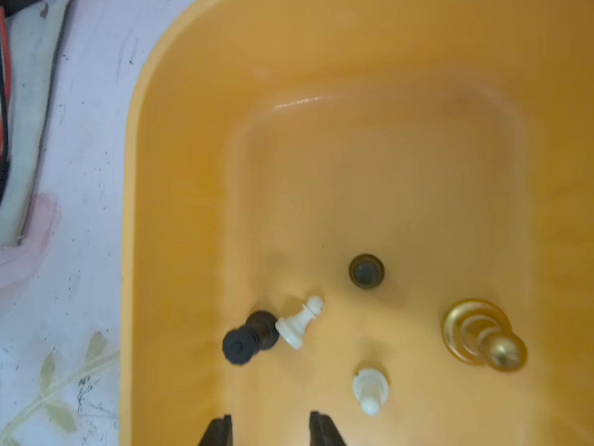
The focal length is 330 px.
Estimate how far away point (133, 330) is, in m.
0.12
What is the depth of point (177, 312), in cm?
14.5
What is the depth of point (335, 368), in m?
0.16
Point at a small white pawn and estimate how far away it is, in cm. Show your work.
Position in the image: (292, 326)
Opposite edges: (284, 339), (322, 300)
Apparent size = √((322 - 284)² + (339 - 300)²) = 54 px
Actual size ≈ 2.5 cm
Depth = focal length · actual size / apparent size = 330 · 2.5 / 54 = 15.3 cm
